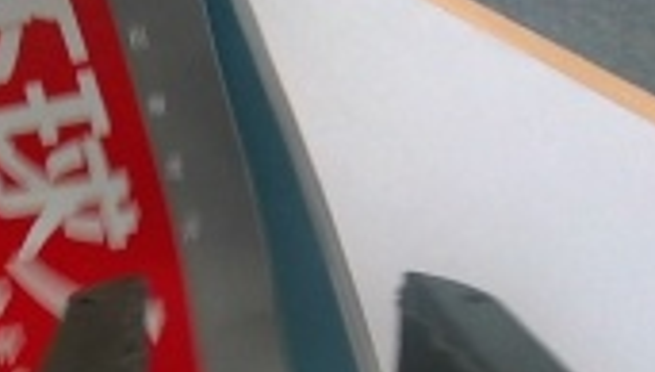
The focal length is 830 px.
Seen from the camera, the spot at pixel (438, 193) lies at a depth of 354mm.
The camera is separated from the spot at pixel (587, 55) by 1508mm.
Comparing the spot at pixel (480, 151) and the spot at pixel (44, 28), the more distant object is the spot at pixel (480, 151).
The estimated depth of the spot at pixel (587, 293) from the camera is 331mm.
When the spot at pixel (365, 251) and the spot at pixel (522, 90) are compared by distance to the camera, the closer is the spot at pixel (365, 251).
The spot at pixel (480, 151) and the spot at pixel (365, 251) are 77mm apart.
Between the spot at pixel (587, 55) and the spot at pixel (438, 193), the distance is 1233mm.
